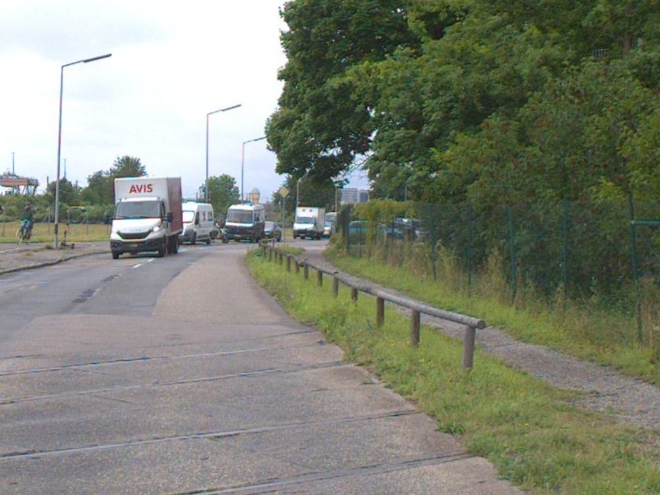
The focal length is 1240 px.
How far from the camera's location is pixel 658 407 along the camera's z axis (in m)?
10.8

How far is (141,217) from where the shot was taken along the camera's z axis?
46.6 meters

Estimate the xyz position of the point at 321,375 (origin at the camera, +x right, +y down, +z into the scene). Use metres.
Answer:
(-0.09, 1.20, 12.27)

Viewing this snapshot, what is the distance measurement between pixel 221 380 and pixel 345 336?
4.21 meters

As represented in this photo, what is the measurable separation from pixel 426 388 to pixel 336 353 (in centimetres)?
357

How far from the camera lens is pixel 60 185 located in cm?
5698

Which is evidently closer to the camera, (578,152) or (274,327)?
(274,327)

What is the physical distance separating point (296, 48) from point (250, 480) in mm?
37291

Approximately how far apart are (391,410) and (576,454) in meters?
2.39

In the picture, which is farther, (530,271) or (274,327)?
(530,271)

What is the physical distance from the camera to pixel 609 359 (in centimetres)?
1411

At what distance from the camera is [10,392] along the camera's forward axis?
1052 cm

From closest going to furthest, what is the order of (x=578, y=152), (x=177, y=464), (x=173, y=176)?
(x=177, y=464), (x=578, y=152), (x=173, y=176)

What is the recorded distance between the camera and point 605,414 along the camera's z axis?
9.95 metres

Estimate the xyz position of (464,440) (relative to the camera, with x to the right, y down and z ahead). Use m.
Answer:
(0.90, 1.23, 8.51)

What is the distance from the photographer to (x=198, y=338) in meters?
15.9

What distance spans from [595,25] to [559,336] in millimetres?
13929

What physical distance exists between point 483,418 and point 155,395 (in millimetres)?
2870

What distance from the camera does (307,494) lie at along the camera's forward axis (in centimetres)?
699

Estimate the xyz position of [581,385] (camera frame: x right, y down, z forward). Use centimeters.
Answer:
(234, 123, 1198)

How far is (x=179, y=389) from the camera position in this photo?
11.0 m

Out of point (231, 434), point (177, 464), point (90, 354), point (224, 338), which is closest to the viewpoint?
point (177, 464)

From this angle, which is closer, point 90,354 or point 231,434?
point 231,434
